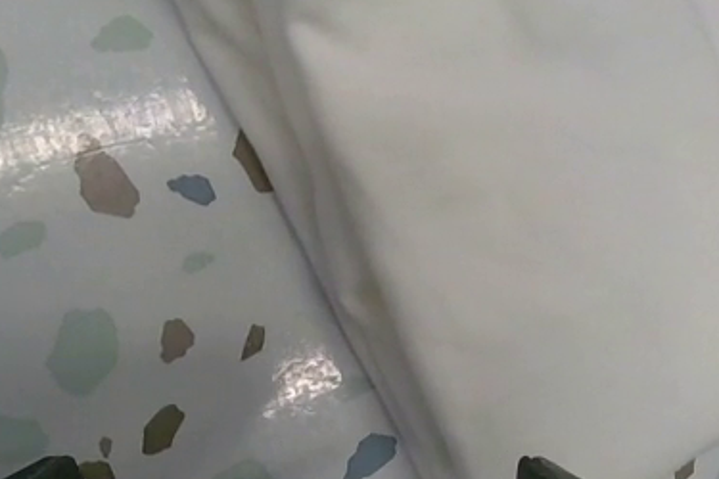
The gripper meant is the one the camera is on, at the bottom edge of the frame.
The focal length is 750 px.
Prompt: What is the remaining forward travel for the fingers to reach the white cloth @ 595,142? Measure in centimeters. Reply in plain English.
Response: The approach depth from the fingertips to the white cloth @ 595,142 is about 8.8 centimeters.

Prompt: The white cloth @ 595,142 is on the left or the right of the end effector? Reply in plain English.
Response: For alignment with the white cloth @ 595,142, the direction of travel is right.

